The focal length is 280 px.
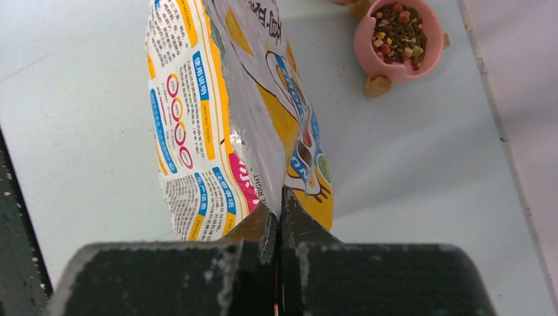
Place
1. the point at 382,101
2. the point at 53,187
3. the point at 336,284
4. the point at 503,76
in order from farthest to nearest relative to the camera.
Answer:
the point at 503,76 → the point at 382,101 → the point at 53,187 → the point at 336,284

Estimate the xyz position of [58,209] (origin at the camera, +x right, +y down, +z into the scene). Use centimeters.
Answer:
(-27.3, 6.2, 34.3)

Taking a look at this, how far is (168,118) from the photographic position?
0.22 metres

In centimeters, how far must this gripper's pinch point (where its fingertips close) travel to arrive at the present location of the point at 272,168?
2.1

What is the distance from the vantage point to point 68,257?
0.34 metres

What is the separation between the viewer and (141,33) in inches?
14.81

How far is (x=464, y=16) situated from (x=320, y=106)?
13.15 inches

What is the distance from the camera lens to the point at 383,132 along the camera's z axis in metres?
0.45

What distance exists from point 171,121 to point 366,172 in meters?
0.31

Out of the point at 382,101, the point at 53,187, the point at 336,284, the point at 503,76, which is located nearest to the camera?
the point at 336,284

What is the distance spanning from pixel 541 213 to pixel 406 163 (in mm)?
281

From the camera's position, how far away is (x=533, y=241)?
501mm

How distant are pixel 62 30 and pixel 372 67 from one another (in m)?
0.41

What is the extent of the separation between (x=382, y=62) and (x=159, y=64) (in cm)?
29.3

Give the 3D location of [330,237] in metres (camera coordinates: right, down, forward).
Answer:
(0.014, 0.022, 0.081)

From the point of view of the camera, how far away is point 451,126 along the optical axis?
0.48 metres

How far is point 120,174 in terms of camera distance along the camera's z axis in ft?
1.18

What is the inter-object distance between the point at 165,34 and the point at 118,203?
24.5 centimetres

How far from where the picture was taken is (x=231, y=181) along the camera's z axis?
0.18 meters

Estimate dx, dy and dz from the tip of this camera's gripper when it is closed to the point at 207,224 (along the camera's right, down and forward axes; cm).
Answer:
(-5.1, 2.9, 4.8)

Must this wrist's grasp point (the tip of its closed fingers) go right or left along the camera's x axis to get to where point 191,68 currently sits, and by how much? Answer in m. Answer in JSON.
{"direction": "left", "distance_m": 0.060}

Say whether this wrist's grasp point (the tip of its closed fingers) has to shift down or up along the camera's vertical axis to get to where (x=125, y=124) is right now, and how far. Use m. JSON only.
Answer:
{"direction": "up", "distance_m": 0.063}

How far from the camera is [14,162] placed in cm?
33.6

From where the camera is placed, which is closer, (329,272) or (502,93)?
(329,272)

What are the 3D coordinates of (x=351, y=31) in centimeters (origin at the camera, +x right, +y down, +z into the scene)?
(11.0, -20.2, 44.5)

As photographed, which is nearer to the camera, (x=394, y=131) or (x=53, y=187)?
(x=53, y=187)
